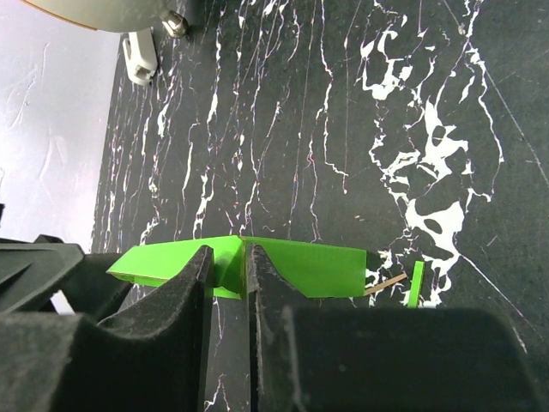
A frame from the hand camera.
Which sits in front relative to the camera, the spot at (443,105) or the spot at (85,275)? Return JSON.

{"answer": "spot at (443,105)"}

Which sits in front relative to the camera, the spot at (394,208) or the spot at (302,19)? Return JSON.

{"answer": "spot at (394,208)"}

Report the depth value at the spot at (394,160). Answer in cm. Return JSON.

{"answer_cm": 19.7}

Quick one: depth of the spot at (412,189) (cm)? Return JSON.

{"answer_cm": 18.7}

